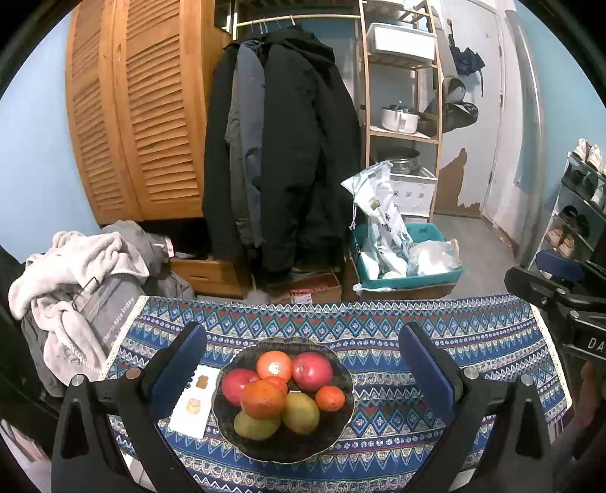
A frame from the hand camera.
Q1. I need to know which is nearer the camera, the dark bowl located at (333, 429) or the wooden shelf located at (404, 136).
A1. the dark bowl

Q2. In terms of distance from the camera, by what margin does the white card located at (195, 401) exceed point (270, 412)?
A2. about 8.4 cm

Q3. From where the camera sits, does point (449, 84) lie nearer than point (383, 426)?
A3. no

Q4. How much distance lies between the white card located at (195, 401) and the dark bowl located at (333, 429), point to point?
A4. about 25.8 cm

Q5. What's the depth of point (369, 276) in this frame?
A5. about 62.2 cm

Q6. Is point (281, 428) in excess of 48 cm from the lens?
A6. no

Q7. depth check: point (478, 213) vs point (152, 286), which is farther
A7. point (478, 213)

